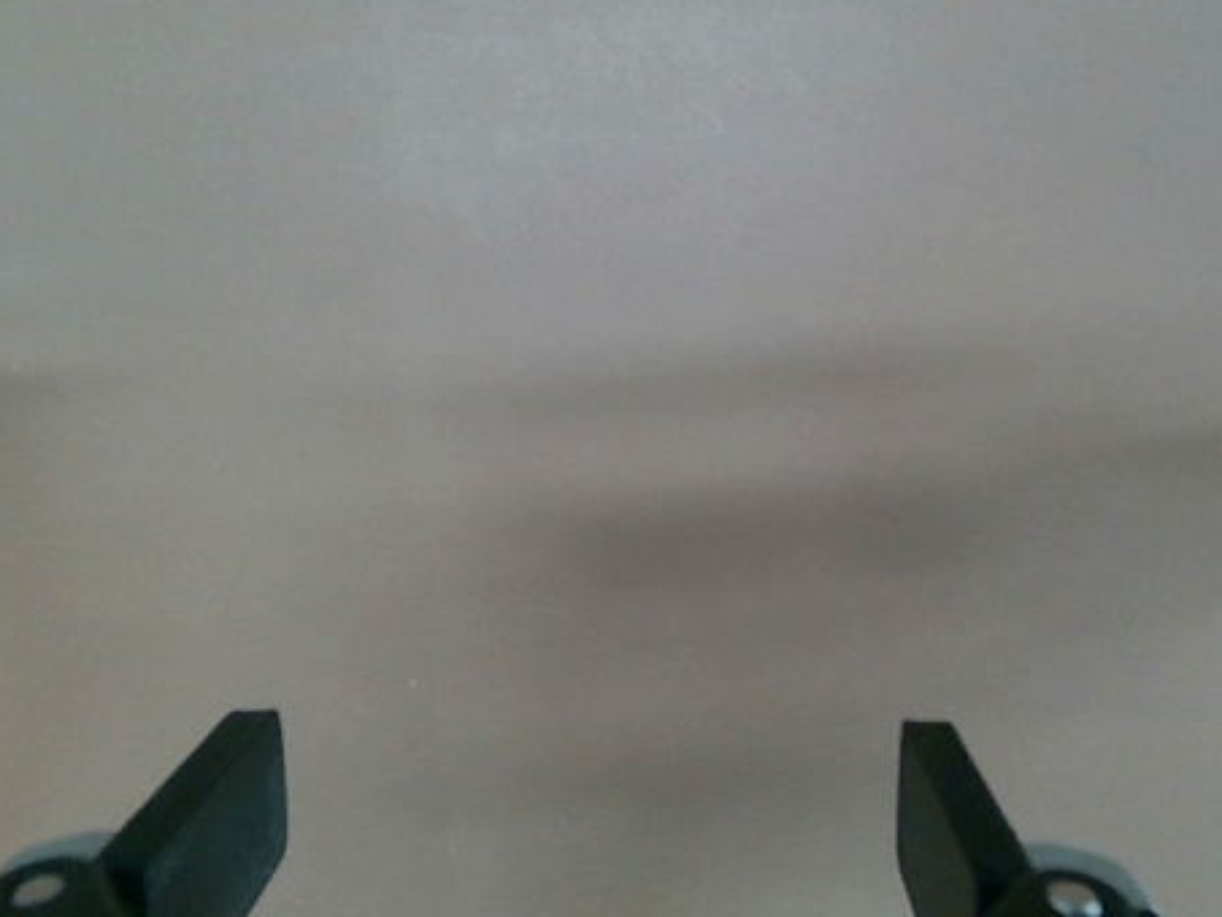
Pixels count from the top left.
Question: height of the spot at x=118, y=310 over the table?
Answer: 0.0 centimeters.

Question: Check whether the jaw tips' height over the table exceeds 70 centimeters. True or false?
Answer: False.

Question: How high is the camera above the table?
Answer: 52.4 centimeters.

